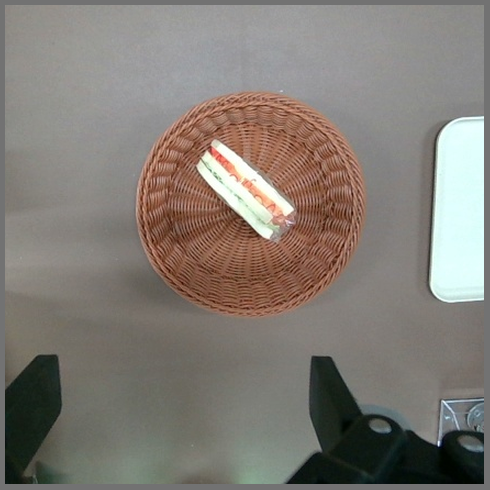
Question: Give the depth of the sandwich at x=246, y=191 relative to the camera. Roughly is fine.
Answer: about 498 millimetres

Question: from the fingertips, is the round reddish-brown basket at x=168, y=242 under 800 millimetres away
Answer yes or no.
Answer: yes

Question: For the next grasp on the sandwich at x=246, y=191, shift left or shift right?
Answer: right

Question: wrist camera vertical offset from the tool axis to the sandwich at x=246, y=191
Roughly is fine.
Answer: 36 millimetres up

